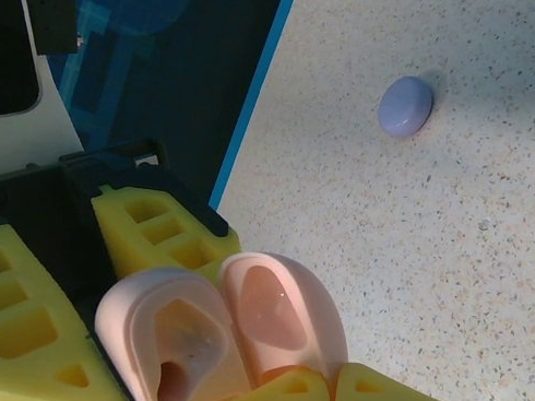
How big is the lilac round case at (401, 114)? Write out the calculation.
Physical span ≈ 4.8 cm
Edge pixels: (391, 135), (420, 78)
Span in pixels = √((420 − 391)² + (135 − 78)²) = 64 px
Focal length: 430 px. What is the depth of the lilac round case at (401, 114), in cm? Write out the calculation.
Distance = focal length × physical span / span in pixels = 430 × 4.8 / 64 = 32.2 cm
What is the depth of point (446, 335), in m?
0.277
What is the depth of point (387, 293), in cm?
32.9
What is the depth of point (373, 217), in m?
0.361
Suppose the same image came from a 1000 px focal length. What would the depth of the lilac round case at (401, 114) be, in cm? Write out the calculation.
Distance = focal length × physical span / span in pixels = 1000 × 4.8 / 64 = 75.0 cm
